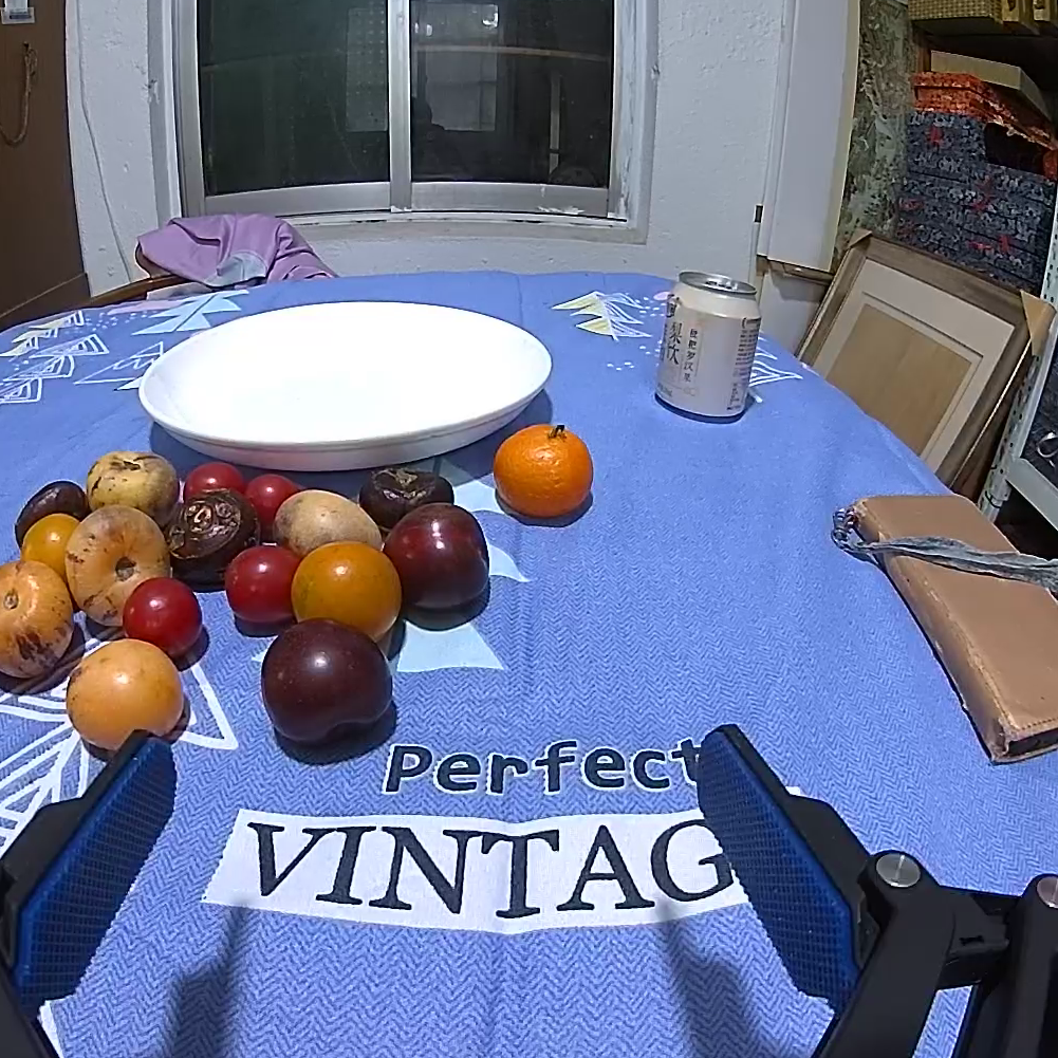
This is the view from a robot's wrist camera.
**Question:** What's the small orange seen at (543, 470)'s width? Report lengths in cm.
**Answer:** 4.6 cm

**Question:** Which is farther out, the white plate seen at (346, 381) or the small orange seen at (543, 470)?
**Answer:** the white plate

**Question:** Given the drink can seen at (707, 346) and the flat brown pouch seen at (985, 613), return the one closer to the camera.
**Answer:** the flat brown pouch

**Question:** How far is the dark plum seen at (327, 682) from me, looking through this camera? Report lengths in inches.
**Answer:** 7.1 in

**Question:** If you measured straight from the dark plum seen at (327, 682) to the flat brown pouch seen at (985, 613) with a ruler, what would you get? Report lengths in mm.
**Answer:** 270 mm

